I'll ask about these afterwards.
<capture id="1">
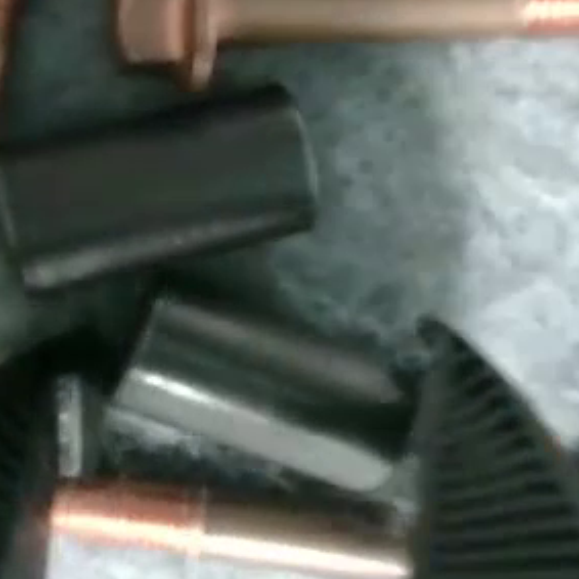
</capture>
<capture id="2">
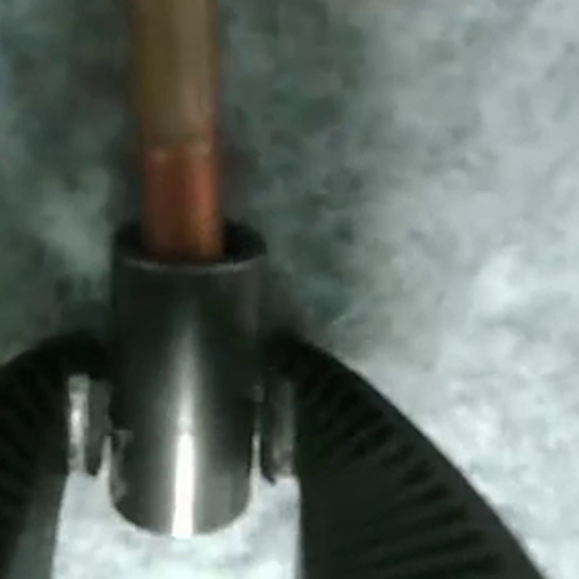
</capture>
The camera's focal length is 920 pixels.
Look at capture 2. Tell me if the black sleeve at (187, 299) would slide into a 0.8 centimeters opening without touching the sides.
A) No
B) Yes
A)
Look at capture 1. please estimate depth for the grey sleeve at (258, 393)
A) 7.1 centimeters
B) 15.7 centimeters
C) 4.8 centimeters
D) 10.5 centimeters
D)
